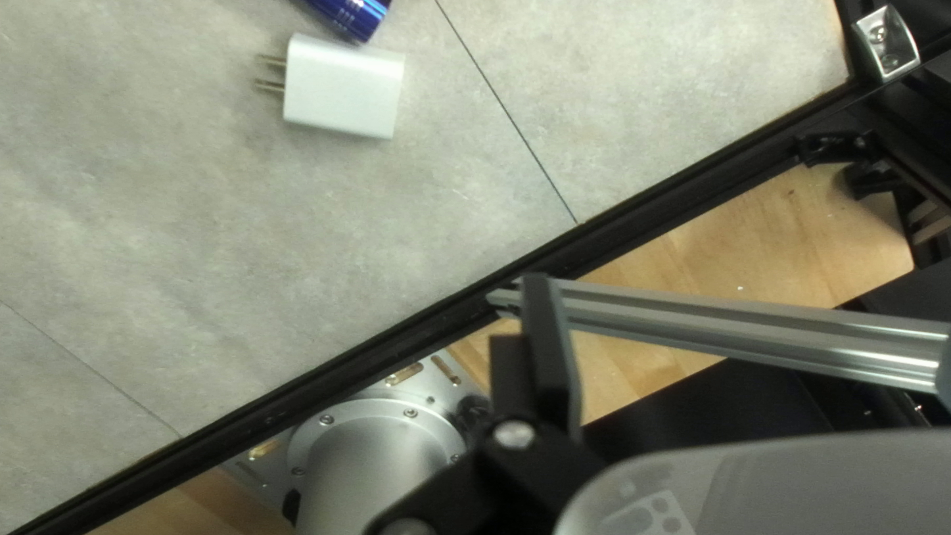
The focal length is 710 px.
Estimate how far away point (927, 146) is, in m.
0.32
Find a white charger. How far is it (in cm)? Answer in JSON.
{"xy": [343, 78], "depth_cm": 32.2}
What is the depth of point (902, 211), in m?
0.41
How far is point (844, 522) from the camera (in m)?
0.07
